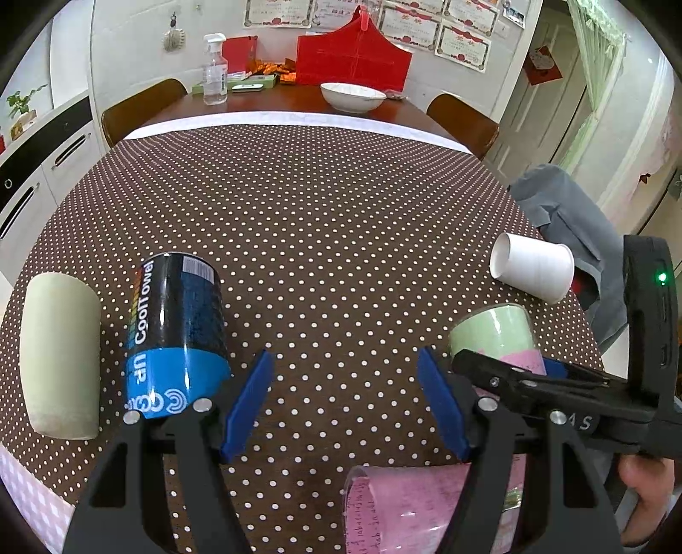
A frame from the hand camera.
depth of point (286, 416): 153 mm
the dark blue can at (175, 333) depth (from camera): 110 mm
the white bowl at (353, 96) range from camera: 487 mm
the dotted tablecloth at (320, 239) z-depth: 252 mm
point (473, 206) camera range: 351 mm
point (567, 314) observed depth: 255 mm
